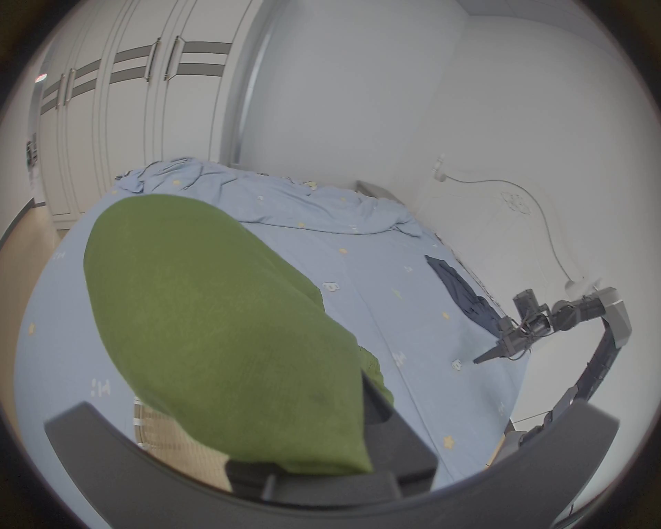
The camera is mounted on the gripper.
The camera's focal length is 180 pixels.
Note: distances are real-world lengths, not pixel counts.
Measured point to point, the spot at pixel <445, 366> and the spot at pixel <406, 338> are 0.152 metres apart.
The distance from the camera to the spot at pixel <462, 377> is 0.392 metres.
The depth of the spot at pixel <315, 233> is 0.661 metres.
The distance from the camera to the spot at pixel <333, 146> is 1.416 metres.
The image puts the spot at pixel <359, 163> at a depth of 1.610 metres.
The spot at pixel <406, 338> and the spot at pixel <275, 240> differ in depth, and the closer of them is the spot at pixel <406, 338>.
Looking through the camera, the spot at pixel <445, 366> is about 0.407 metres away.
The vector from the spot at pixel <275, 240> to the spot at pixel <462, 377> has a length of 0.710 metres.
